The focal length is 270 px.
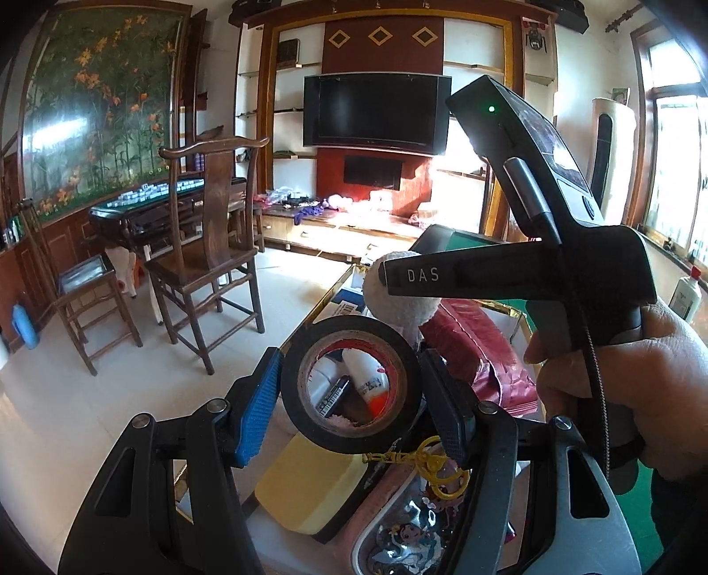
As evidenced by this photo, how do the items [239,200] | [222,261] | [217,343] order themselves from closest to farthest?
[222,261] → [217,343] → [239,200]

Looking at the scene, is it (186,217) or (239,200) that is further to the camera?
(239,200)

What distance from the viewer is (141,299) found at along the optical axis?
1.573m

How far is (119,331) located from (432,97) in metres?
2.702

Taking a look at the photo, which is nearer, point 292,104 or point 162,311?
point 162,311

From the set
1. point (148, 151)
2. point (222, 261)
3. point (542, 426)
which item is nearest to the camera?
point (542, 426)

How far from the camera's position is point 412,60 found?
1592 millimetres

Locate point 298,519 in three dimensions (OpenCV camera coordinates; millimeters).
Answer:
(-26, 112, 96)

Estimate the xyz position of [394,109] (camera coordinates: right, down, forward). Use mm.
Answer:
(342, -1407, 1780)

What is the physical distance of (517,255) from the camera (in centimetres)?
7.9

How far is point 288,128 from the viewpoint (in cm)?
226.4

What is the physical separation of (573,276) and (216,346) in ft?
4.848

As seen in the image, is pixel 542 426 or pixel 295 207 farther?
pixel 295 207

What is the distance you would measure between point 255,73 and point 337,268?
2.206 metres

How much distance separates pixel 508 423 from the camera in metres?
0.064

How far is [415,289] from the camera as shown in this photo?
12.3cm

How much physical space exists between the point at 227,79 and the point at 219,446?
11.151 feet

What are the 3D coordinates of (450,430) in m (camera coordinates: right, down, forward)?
(0.031, 0.044, 0.073)

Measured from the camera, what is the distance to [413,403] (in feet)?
0.338

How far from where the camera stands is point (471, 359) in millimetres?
182

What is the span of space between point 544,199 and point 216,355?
1424 millimetres

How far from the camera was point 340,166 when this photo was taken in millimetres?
2286

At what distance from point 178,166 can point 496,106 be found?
907mm
